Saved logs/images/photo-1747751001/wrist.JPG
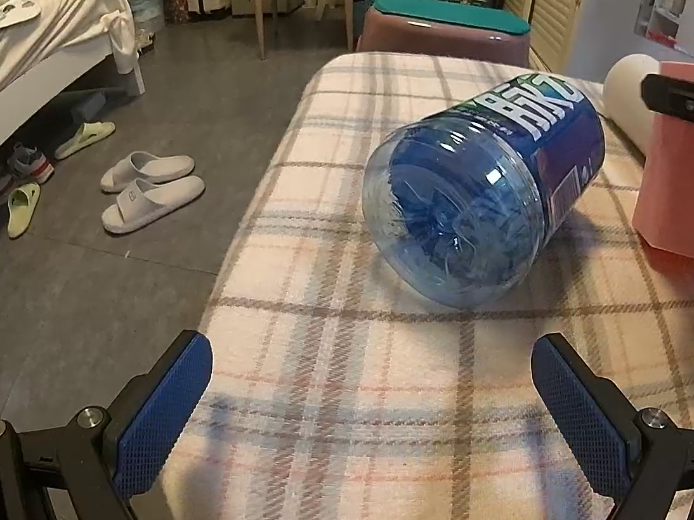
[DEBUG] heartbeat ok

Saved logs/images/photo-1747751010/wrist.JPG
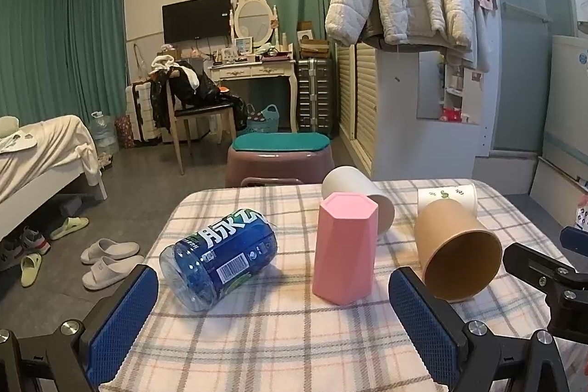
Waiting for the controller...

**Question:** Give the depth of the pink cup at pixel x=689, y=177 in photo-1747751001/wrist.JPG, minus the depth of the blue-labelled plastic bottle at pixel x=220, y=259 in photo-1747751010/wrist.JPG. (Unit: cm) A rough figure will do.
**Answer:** -10 cm

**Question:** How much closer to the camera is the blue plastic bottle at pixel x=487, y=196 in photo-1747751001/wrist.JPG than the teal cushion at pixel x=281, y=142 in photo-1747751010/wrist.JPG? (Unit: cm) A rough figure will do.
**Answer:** 76 cm

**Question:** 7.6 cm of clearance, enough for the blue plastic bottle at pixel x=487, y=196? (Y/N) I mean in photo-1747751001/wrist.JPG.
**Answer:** Y

